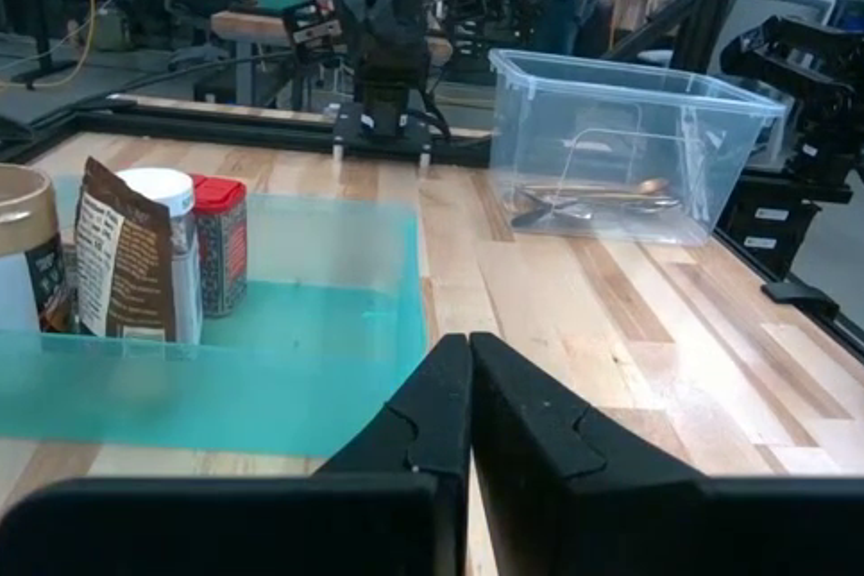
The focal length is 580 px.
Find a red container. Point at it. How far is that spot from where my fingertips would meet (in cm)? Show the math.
Where the fingertips would meet: at (475, 361), depth: about 11.0 cm
Red container: at (222, 194), depth: about 36.5 cm
Forward = object depth - fingertip depth = 36.5 - 11.0 = 25.5 cm
Right of the fingertips: about -13.6 cm
Down from the fingertips: about -6.0 cm
Total distance = sqrt(forward^2 + right^2 + down^2) = sqrt(25.5^2 + (-13.6)^2 + (-6.0)^2) = 29.5 cm
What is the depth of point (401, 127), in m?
0.729
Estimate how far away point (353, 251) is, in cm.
45.1
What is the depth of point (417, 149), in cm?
72.2
